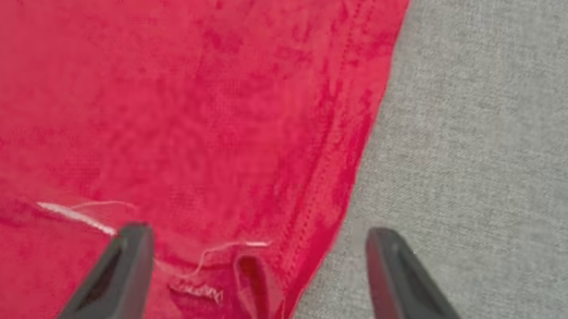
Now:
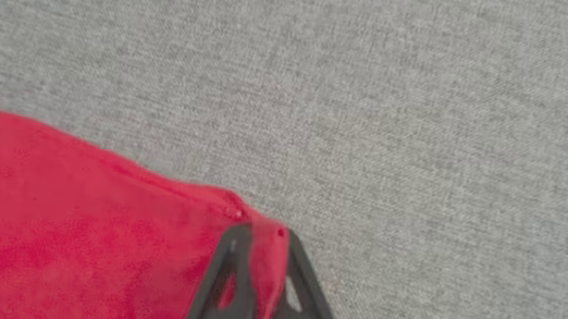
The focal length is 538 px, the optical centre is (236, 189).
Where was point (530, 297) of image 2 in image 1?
[539, 77]
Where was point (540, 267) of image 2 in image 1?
[542, 60]
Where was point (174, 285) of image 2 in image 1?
[289, 70]
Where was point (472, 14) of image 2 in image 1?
out of view
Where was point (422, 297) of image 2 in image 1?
[463, 79]
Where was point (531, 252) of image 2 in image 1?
[534, 52]
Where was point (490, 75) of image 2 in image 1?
out of view
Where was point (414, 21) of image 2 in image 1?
out of view
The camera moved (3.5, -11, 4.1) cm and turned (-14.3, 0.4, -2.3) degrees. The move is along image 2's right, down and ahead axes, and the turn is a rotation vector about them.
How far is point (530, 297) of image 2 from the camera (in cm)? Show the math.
Same point in image 1: (539, 77)
Lens distortion: small
Without the rotation = (539, 77) rotated by (14.3, -0.4, 2.3) degrees = (567, -59)
Shift in y = -59 - 297 = -356 px
Pixels from centre = -59 - 189 = -248 px
Depth = (focal length * move down - pixels from centre * move ahead) / shift = (538 * (-11) - (-248) * 4.1) / (-356) = (-5918 - (-1016.8)) / (-356) = -4901.2 / (-356) = 13.8 cm
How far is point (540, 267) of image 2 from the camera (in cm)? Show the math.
Same point in image 1: (542, 60)
Lens distortion: small
Without the rotation = (542, 60) rotated by (14.3, -0.4, 2.3) degrees = (574, -79)
Shift in y = -79 - 267 = -346 px
Pixels from centre = -79 - 189 = -268 px
Depth = (focal length * move down - pixels from centre * move ahead) / shift = (538 * (-11) - (-268) * 4.1) / (-346) = (-5918 - (-1098.8)) / (-346) = -4819.2 / (-346) = 13.9 cm
